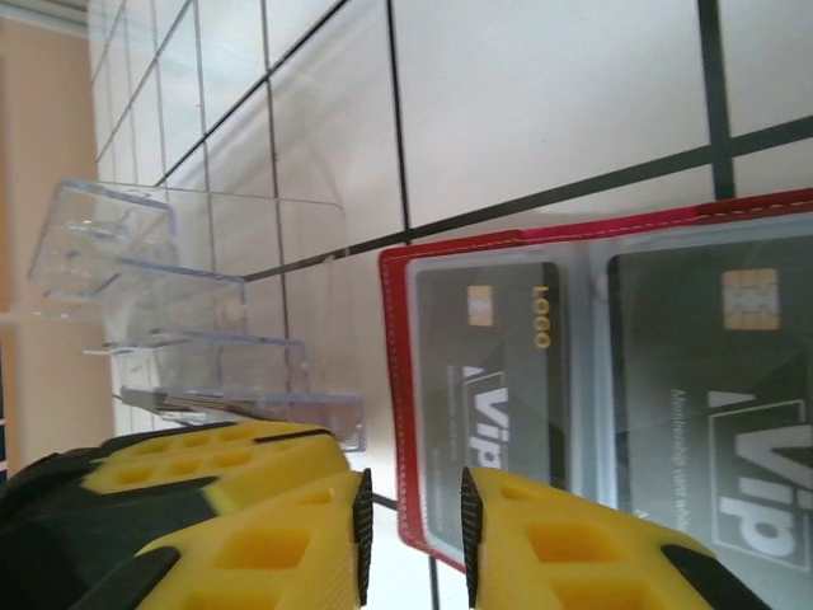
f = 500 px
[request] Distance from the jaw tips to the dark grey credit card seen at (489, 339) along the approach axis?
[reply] Close to 54 mm.
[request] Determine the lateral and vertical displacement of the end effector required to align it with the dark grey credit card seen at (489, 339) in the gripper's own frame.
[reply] Move 21 mm to the right and 2 mm up to align with the dark grey credit card seen at (489, 339).
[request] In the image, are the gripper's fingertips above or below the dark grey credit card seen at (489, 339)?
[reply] In the image, the gripper's fingertips are below the dark grey credit card seen at (489, 339).
